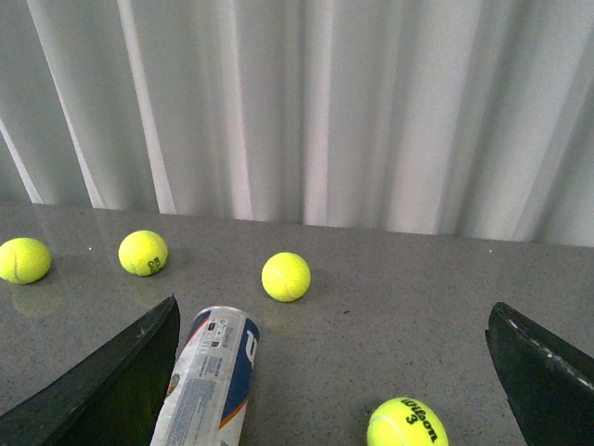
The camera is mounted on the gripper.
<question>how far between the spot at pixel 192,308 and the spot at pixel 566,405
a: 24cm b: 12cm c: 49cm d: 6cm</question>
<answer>c: 49cm</answer>
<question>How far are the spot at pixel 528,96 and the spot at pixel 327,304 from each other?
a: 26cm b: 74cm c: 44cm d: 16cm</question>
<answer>c: 44cm</answer>
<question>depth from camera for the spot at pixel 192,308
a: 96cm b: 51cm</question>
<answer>b: 51cm</answer>
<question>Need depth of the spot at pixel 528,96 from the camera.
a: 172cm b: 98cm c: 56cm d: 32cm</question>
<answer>c: 56cm</answer>
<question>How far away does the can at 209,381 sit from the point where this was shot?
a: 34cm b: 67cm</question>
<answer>a: 34cm</answer>
